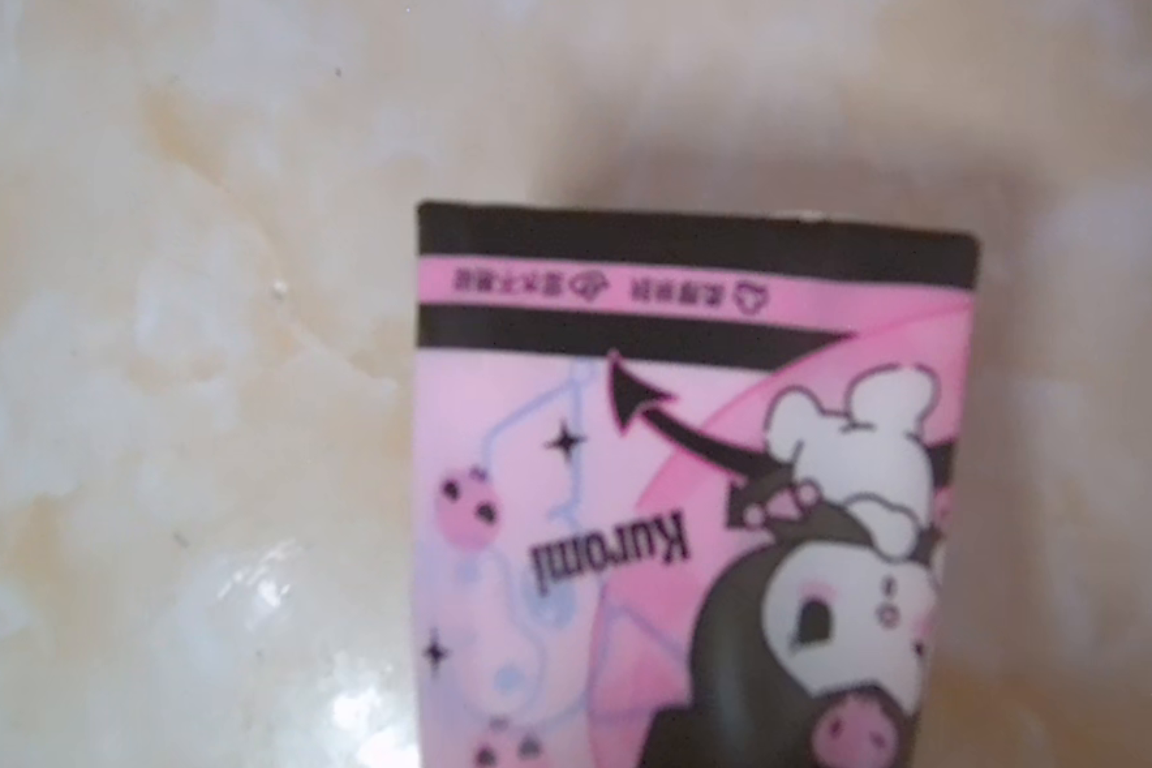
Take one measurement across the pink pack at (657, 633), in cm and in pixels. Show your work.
Actual span ≈ 4.6 cm
Edge pixels: (413, 609), (928, 661)
Span in the image = √((928 − 413)² + (661 − 609)²) = 518 px
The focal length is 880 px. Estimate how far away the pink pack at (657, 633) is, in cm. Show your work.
Distance from the camera = focal length × actual span ÷ span in the image = 880 × 4.6 ÷ 518 = 7.8 cm
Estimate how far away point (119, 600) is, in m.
0.115
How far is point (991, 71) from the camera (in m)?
0.103
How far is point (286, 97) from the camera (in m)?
0.115
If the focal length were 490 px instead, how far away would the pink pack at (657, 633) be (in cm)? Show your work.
Distance from the camera = focal length × actual span ÷ span in the image = 490 × 4.6 ÷ 518 = 4.4 cm
